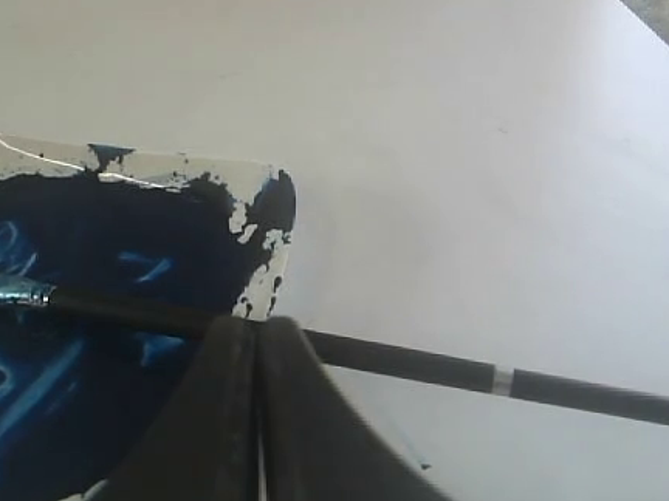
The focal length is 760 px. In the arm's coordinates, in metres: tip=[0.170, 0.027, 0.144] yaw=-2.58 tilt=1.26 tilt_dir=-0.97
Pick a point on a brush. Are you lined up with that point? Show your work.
Brush: pixel (397, 362)
Spot straight below the gripper: below the image
Offset right in the image ≈ 0.049 m
Offset up in the image ≈ 0.118 m
Image right, in the arm's axes = (cos(yaw), sin(yaw)) = (cos(-2.58), sin(-2.58)) = (-0.846, -0.533)
Image up, in the arm's axes = (-sin(yaw), cos(yaw)) = (0.533, -0.846)
Move = offset right × image right + offset up × image up = 0.049 × (-0.846, -0.533) + 0.118 × (0.533, -0.846) = (0.021, -0.126) m
New position = tip + move = (0.170, 0.027) + (0.021, -0.126) = (0.191, -0.099) m
Distance to move = √(0.021² + (-0.126)²) = 0.128 m
Lined up (within 0.02 m)? 0.128 ≥ 0.02, so no
